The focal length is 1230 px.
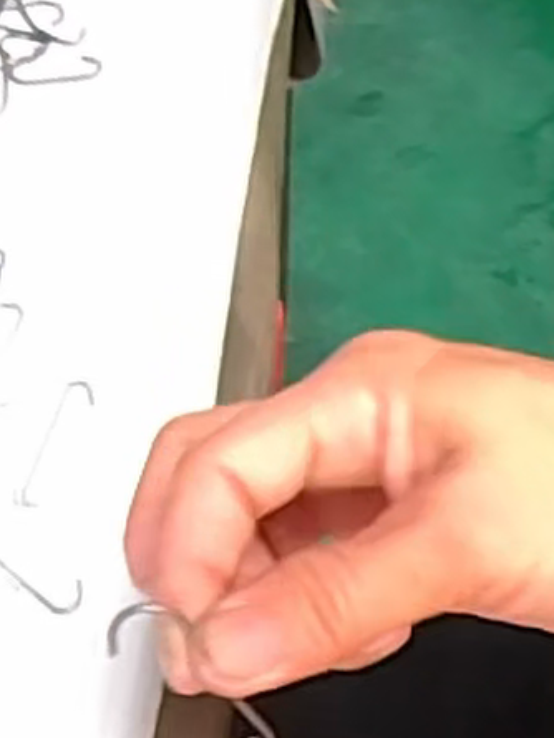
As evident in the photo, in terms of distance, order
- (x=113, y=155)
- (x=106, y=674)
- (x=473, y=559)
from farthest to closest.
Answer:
(x=113, y=155)
(x=106, y=674)
(x=473, y=559)

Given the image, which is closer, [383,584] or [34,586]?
[383,584]

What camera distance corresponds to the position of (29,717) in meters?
0.333

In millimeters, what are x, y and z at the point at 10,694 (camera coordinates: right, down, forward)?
(-72, 88, 336)

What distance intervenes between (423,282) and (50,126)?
3.030 ft

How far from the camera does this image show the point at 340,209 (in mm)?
1368

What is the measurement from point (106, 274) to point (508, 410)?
0.687 ft

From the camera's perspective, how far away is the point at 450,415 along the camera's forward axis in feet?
0.745

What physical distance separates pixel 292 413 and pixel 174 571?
37mm

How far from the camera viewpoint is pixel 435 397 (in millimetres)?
230

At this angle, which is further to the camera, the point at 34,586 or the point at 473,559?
the point at 34,586

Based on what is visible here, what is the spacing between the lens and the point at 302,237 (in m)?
1.340

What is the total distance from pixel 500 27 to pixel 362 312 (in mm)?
480

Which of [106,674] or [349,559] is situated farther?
[106,674]

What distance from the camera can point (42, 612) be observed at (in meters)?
0.345

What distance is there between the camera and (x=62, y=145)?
0.434m

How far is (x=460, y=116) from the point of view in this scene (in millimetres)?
1445

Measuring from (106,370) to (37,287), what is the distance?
41 millimetres

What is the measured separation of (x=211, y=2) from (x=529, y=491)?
12.69 inches

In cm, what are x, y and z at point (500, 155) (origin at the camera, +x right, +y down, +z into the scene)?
(26.0, -25.0, 142.3)

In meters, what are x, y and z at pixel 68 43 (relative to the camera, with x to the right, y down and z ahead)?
(-0.078, -0.122, 0.457)

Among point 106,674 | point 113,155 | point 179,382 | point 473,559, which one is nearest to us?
point 473,559

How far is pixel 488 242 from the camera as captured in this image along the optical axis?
1.366 meters
